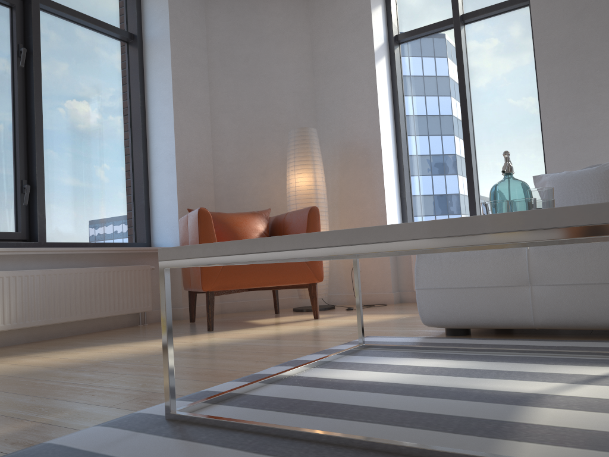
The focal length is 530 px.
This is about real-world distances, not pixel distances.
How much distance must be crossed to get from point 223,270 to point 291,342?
3.04ft

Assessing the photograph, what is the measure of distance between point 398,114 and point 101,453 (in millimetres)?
4318

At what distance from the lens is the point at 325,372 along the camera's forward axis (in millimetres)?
1779

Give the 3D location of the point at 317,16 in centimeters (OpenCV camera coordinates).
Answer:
(13, -202, 503)

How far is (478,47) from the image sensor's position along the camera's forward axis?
15.3 feet

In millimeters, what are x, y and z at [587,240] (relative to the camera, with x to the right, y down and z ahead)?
(954, 41, 1776)

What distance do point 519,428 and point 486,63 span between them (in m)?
4.15

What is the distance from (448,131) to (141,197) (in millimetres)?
2789

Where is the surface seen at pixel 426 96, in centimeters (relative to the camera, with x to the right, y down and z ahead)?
(113, -123, 491)

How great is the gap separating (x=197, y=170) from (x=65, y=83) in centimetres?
123

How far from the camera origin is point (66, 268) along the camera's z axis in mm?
3644

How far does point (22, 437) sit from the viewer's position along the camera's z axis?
51.1 inches

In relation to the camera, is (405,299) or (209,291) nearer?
(209,291)

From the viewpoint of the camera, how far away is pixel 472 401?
51.9 inches

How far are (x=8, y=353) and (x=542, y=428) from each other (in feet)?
9.15

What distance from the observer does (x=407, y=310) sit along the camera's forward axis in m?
3.92

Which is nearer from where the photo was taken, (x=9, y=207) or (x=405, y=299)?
(x=9, y=207)

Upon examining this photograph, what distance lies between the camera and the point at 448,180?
478 centimetres

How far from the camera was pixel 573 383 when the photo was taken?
4.69ft

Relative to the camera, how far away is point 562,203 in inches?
109

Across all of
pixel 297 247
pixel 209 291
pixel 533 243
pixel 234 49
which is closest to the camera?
pixel 297 247

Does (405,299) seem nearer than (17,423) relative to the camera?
No

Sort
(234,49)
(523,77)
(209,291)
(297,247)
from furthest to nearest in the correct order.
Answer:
(234,49) → (523,77) → (209,291) → (297,247)
